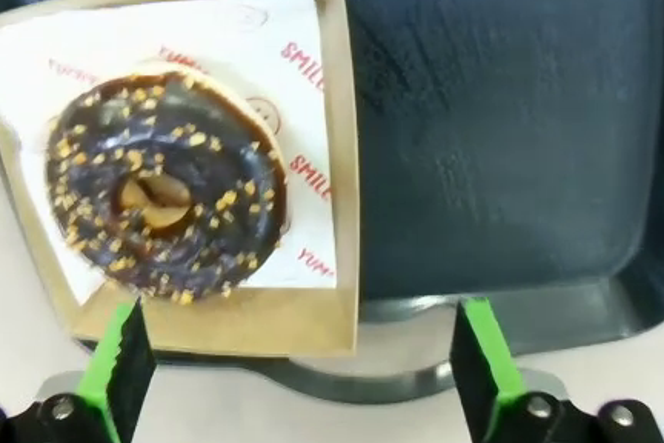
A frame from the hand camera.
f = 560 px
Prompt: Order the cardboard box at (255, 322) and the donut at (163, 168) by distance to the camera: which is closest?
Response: The donut.

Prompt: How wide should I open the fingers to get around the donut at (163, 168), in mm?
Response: 89 mm.

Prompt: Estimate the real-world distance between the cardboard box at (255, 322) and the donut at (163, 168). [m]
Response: 0.077 m.

